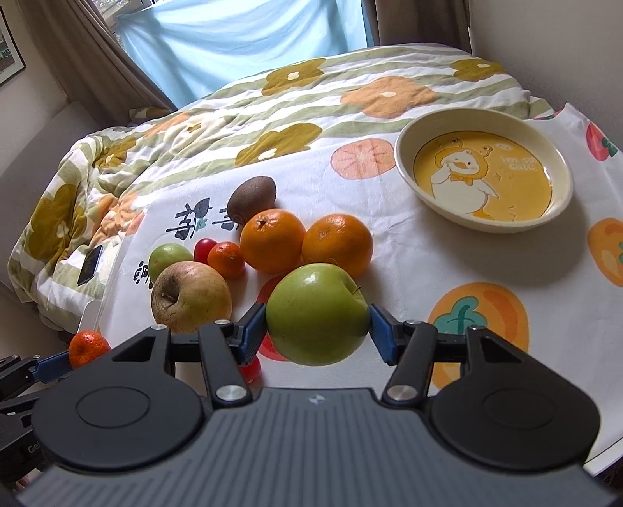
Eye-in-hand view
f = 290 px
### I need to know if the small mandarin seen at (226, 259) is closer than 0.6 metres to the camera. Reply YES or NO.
YES

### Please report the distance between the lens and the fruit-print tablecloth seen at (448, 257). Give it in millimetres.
Depth: 231 millimetres.

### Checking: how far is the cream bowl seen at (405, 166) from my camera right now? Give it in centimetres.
Somewhere near 27.8 centimetres.

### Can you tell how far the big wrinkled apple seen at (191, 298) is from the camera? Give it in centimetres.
It's about 20.3 centimetres away.

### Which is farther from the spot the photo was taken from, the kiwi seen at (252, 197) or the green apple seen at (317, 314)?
Farther: the kiwi

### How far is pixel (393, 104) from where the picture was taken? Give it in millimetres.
Estimated at 742 millimetres.

